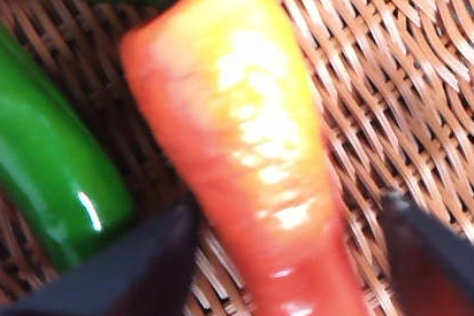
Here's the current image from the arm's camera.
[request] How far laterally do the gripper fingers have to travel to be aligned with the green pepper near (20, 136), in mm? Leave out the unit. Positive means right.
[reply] -61
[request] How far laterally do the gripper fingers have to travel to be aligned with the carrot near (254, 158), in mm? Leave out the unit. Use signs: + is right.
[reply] -8
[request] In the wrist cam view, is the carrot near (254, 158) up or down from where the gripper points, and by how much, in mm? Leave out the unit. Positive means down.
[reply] -18
